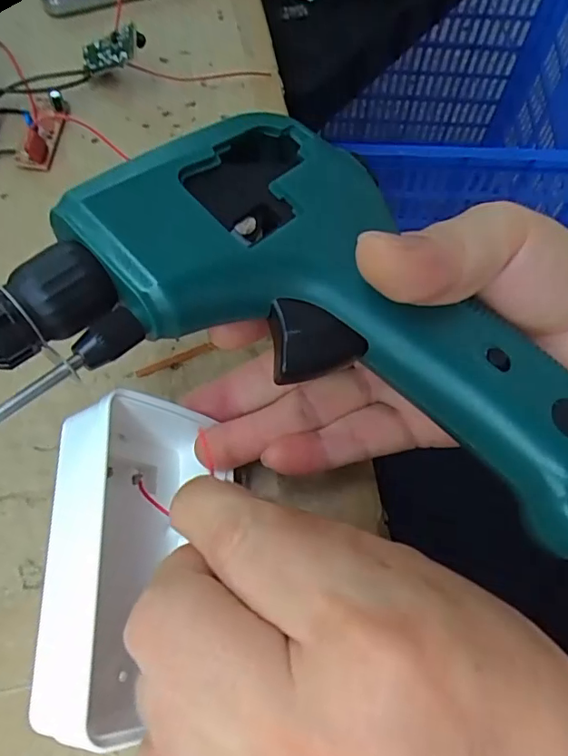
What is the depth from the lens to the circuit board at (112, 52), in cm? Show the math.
Edge pixels: (83, 66), (136, 39)
Physical span parallel to the image plane ≈ 3.0 cm
Apparent span = sqrt((136 - 83)^2 + (66 - 39)^2) = 59 px
Focal length ≈ 530 px
Depth = focal length * physical span / apparent span = 530 * 3.0 / 59 = 26.9 cm
